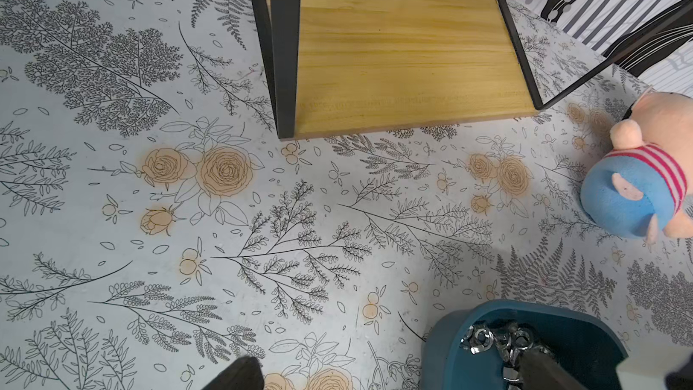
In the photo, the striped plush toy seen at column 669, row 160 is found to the right of the gripper.
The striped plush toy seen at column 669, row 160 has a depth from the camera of 29.5 cm.
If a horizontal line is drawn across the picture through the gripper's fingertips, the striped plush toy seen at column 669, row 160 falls above it.
